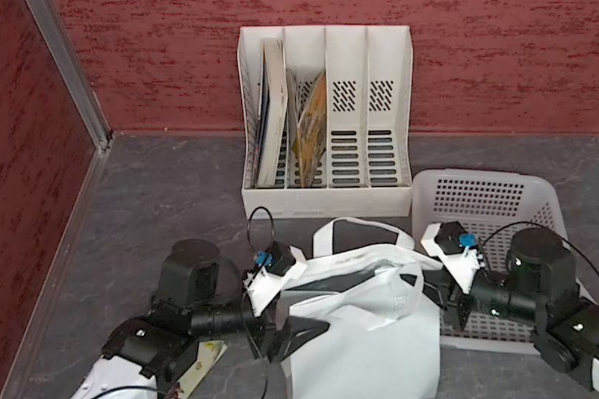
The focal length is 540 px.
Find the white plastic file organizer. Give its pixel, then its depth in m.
(325, 110), 1.048 m
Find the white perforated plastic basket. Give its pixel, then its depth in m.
(491, 205), 1.058 m
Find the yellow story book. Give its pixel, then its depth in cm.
(308, 99), 96.9 cm
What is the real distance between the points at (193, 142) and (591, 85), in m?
0.883
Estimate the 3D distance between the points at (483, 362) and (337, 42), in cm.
64.0
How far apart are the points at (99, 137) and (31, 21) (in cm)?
31.4
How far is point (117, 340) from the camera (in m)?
0.575
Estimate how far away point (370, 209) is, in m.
1.060
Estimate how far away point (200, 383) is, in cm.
87.3
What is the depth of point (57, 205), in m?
1.089
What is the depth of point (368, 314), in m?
0.673
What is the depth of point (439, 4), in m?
1.011
